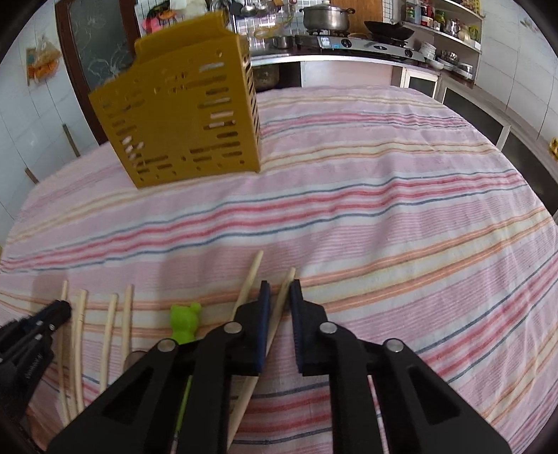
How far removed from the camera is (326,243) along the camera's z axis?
0.14 metres

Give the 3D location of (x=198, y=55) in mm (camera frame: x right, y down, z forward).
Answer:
(-60, -127, 116)

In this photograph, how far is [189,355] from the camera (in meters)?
0.07

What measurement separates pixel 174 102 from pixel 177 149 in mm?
49

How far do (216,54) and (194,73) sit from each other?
0.02 metres

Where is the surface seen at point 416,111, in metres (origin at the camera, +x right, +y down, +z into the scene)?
(0.231, -0.195, 0.275)

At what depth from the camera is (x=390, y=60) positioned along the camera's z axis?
0.76m

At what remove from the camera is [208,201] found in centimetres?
17.8

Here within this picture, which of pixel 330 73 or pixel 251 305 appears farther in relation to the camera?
pixel 330 73

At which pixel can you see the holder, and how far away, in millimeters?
(179,114), 154 millimeters

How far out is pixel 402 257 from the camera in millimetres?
131

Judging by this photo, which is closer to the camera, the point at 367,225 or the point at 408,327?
the point at 408,327

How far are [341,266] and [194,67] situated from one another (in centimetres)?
17.9

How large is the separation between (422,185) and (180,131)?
226mm

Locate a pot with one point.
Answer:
(326, 16)

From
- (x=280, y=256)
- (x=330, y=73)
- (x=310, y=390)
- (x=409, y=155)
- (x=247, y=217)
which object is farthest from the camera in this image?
(x=330, y=73)

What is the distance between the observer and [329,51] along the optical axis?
2.453 ft

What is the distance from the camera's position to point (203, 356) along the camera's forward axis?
6.3 cm

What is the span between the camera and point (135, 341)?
10.9 cm
